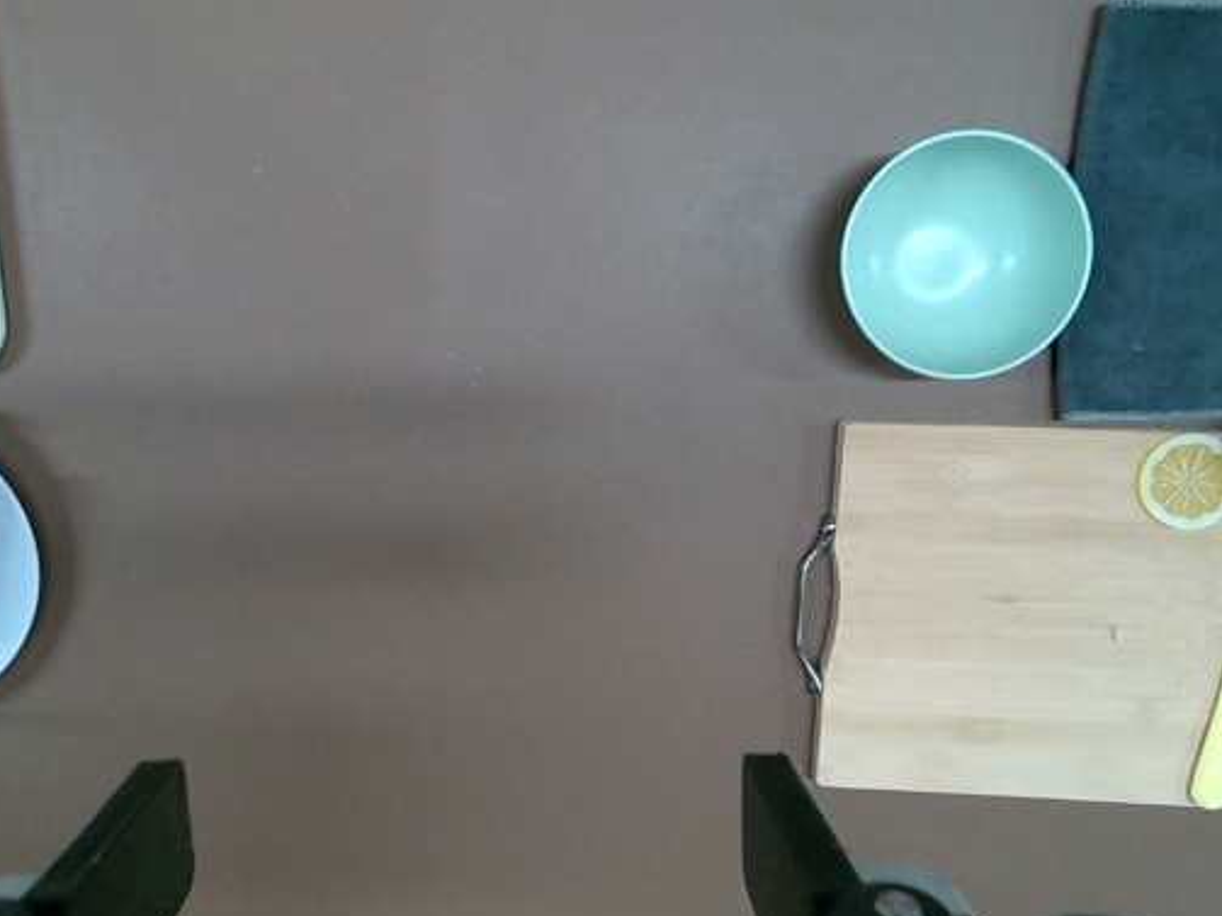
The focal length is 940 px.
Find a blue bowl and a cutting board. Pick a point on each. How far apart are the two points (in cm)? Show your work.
Blue bowl: pixel (965, 266), depth ≈ 54.9 cm
Cutting board: pixel (1028, 632), depth ≈ 57.6 cm
Offset across the image ≈ 22.8 cm
Depth offset = 57.6 - 54.9 = 2.7 cm
Total distance = √(offset across the image² + depth offset²) = √(22.8² + 2.7²) = 23.0 cm
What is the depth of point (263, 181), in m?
0.58
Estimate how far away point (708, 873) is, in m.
0.62
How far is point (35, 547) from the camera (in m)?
0.60
